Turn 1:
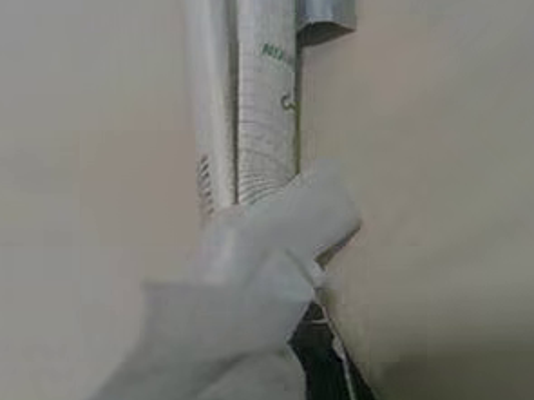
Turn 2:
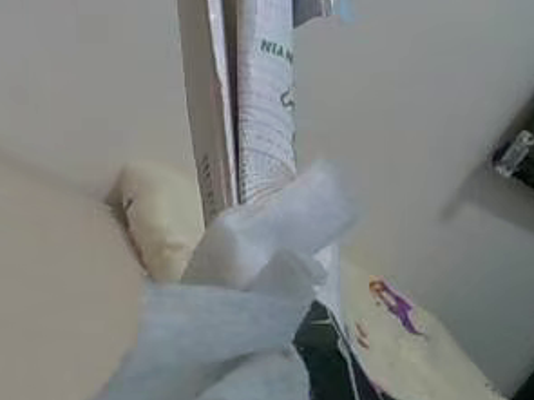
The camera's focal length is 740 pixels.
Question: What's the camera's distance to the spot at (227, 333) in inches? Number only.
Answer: 2.8

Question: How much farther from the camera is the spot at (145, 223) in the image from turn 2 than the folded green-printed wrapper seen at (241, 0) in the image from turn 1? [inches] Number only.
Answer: 33.4

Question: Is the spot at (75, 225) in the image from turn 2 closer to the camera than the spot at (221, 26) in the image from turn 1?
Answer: no

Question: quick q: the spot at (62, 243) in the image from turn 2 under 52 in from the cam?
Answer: yes

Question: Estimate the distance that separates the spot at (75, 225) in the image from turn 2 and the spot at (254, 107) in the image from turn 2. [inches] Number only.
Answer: 31.2

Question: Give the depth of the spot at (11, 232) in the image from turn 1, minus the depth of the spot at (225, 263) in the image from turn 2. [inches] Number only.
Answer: 2.6

